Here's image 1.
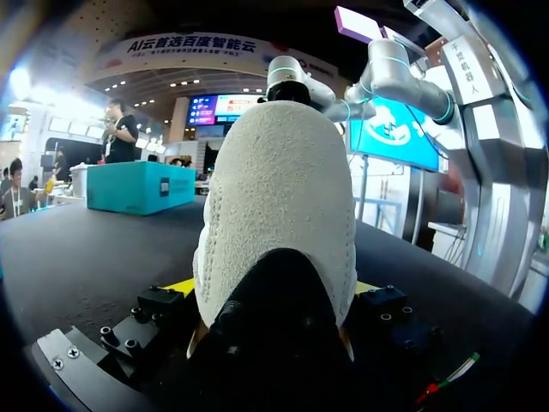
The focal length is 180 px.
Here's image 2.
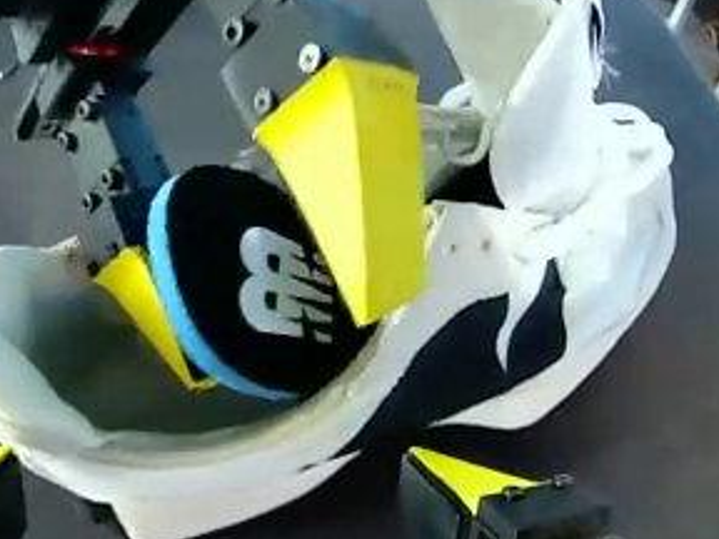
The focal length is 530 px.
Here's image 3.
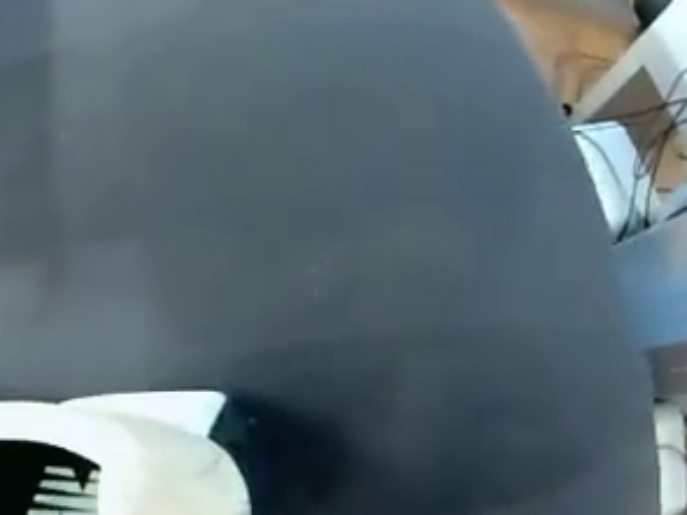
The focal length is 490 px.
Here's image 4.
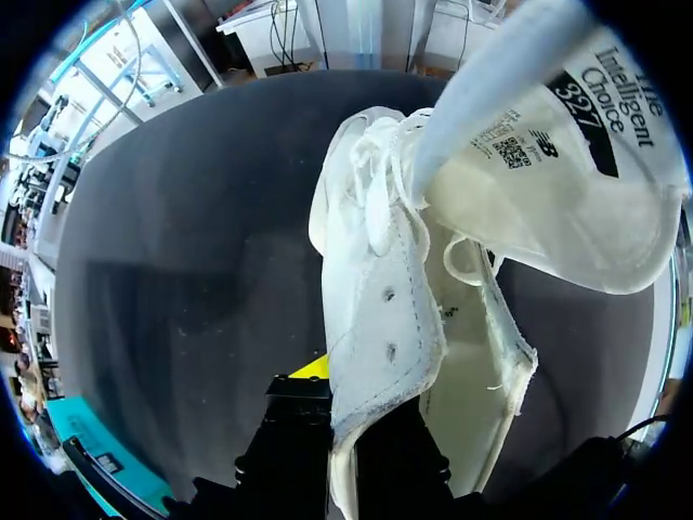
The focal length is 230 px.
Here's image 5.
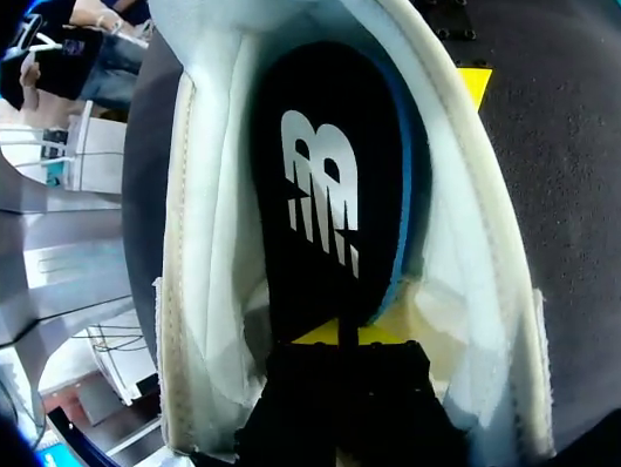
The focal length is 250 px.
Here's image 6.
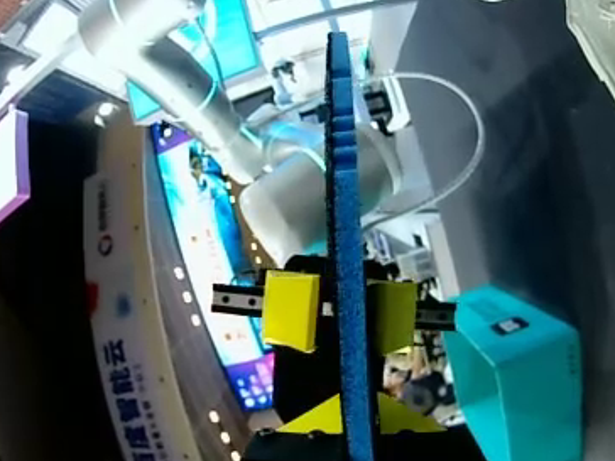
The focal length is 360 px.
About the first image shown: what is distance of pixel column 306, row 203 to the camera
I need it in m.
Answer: Around 0.060 meters
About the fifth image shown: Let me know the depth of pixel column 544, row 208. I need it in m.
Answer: Around 0.084 meters
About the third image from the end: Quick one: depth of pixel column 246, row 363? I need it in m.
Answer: Around 0.175 meters
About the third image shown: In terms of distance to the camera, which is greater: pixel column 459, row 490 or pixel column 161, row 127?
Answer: Pixel column 161, row 127
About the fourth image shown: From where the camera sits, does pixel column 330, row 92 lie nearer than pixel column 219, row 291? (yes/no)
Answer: No
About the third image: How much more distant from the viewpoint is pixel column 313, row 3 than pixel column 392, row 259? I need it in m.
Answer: Around 0.048 meters
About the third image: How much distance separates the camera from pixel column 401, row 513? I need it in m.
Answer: Around 0.198 meters
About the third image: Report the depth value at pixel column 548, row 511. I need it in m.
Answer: Around 0.210 meters
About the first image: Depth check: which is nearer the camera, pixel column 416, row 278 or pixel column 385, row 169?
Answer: Pixel column 416, row 278
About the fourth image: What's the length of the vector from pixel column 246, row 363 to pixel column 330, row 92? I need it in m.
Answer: Around 0.308 meters
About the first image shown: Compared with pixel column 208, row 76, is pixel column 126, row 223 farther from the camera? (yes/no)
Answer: No
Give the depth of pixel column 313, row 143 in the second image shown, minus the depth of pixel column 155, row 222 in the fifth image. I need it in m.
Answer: -0.145 meters
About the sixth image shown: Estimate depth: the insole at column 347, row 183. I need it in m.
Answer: Around 0.083 meters
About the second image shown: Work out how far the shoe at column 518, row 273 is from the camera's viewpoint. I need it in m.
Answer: Around 0.134 meters
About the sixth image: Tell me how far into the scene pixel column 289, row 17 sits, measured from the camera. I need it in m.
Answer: Around 3.771 meters
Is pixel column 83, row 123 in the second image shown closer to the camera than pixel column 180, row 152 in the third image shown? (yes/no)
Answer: Yes
